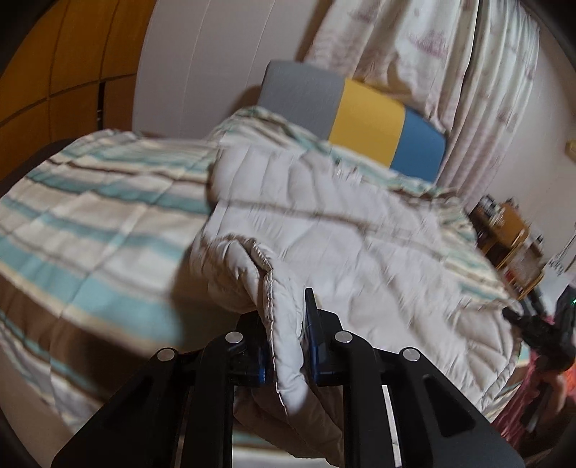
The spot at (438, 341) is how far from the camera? The spot at (438, 341) sits about 22.3 centimeters away.
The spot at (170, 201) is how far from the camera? The spot at (170, 201) sits about 32.6 centimeters away.
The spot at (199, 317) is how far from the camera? The spot at (199, 317) sits about 21.1 centimeters away.
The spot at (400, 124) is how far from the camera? The spot at (400, 124) sits about 99.0 centimeters away.
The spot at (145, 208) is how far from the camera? The spot at (145, 208) sits about 30.2 centimeters away.
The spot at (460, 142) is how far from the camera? The spot at (460, 142) sits about 104.3 centimeters away.
